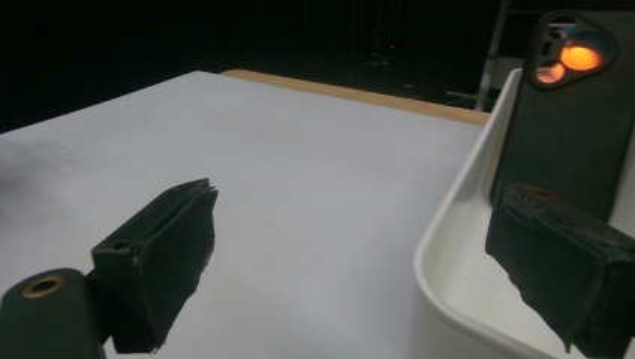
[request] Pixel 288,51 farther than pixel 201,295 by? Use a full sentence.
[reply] From the viewpoint, pixel 288,51 is farther than pixel 201,295 by approximately 134.8 centimeters.
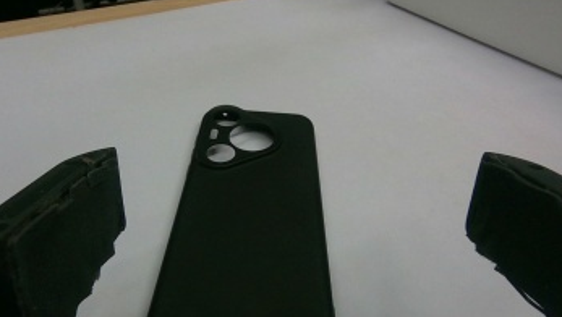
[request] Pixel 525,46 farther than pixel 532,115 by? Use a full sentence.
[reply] From the viewpoint, pixel 525,46 is farther than pixel 532,115 by approximately 6.6 centimeters.
